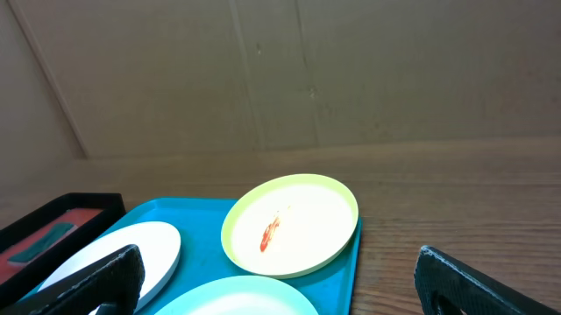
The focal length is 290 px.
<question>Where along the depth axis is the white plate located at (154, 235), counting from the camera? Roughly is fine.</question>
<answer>Roughly 44 centimeters.</answer>
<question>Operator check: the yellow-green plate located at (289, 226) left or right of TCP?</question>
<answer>Right.</answer>
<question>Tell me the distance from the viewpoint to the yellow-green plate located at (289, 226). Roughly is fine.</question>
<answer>Roughly 39 centimeters.</answer>
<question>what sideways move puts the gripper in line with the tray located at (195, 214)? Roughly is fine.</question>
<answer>14 centimeters to the left.</answer>
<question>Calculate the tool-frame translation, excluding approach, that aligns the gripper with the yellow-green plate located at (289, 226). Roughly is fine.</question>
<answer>1 centimeter to the right, 18 centimeters down.</answer>
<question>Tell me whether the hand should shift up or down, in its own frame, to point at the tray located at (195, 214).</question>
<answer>To aim directly at the tray located at (195, 214), the end effector must shift, in its own frame, down.</answer>
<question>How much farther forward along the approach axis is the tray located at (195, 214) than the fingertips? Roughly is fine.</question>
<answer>Roughly 33 centimeters.</answer>
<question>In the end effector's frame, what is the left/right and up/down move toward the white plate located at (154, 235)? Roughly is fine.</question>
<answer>It's 19 centimeters to the left and 22 centimeters down.</answer>
